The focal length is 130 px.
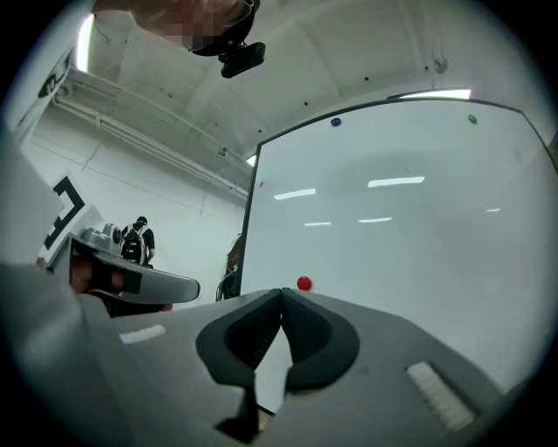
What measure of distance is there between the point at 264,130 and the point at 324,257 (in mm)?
2677

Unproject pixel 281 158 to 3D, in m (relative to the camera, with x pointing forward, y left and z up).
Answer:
(0.380, -0.005, 0.198)

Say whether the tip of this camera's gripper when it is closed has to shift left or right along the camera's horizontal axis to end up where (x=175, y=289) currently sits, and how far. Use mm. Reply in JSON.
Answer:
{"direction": "left", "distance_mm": 91}

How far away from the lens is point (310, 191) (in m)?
0.296

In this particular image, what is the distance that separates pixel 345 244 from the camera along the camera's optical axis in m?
0.227

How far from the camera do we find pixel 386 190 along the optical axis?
8.17 inches

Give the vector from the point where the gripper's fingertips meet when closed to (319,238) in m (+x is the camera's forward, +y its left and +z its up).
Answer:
(0.150, -0.087, 0.021)

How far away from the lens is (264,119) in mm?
1964

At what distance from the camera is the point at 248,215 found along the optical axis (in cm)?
38.5

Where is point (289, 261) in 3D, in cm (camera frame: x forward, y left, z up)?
(27.9, -2.0, -8.4)

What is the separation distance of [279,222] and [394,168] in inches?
11.11

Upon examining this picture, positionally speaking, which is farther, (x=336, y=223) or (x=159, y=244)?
(x=159, y=244)

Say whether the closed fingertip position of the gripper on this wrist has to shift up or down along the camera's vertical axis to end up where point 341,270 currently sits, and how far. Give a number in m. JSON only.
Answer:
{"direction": "down", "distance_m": 0.033}

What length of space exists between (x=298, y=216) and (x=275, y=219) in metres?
0.064

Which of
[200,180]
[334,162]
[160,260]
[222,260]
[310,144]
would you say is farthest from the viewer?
[222,260]

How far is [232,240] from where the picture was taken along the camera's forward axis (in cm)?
311.2

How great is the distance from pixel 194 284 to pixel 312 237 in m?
0.219

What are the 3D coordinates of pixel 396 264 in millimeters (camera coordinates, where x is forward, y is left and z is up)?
(171, -193, -68)

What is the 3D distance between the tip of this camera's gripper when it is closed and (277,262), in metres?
0.190

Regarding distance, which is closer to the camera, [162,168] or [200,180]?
[162,168]

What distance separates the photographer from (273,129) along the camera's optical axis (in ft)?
7.079

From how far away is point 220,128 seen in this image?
2091 mm

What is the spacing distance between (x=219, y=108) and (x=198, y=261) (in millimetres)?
2859

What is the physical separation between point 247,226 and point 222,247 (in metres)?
2.845

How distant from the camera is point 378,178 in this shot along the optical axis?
0.220 m

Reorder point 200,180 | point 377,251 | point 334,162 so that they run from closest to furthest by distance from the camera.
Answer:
1. point 377,251
2. point 334,162
3. point 200,180
